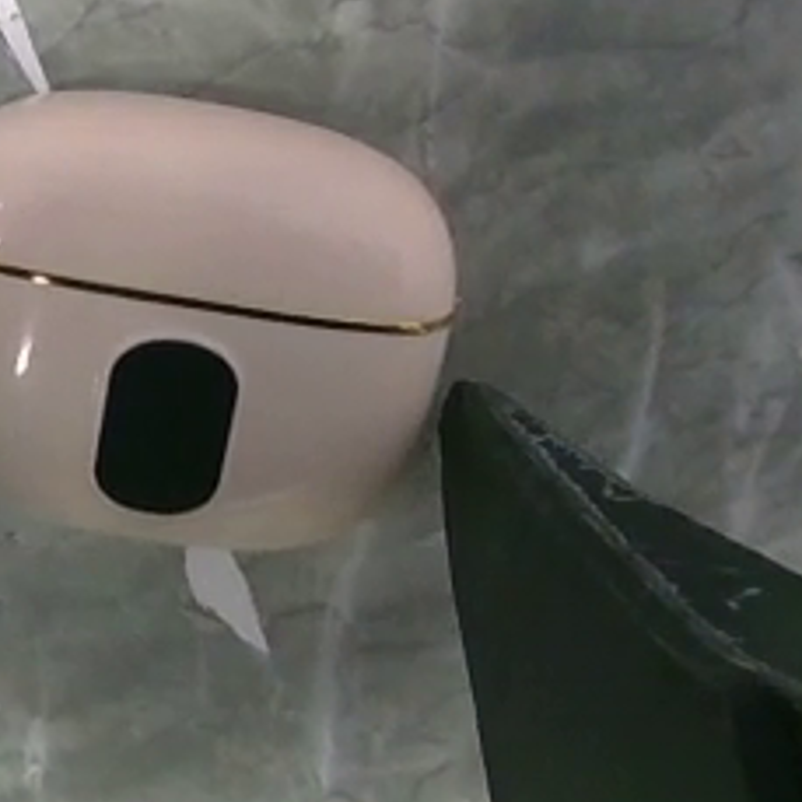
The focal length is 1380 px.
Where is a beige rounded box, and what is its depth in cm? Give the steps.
Location: (183, 306)
Endpoints: (141, 538), (213, 106)
Apparent size = √((213 - 141)² + (538 - 106)²) = 438 px
Real size ≈ 4.2 cm
Depth = focal length × real size / apparent size = 1380 × 4.2 / 438 = 13.2 cm
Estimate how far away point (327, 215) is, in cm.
12.6
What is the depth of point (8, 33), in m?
0.143
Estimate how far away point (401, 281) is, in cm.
12.8
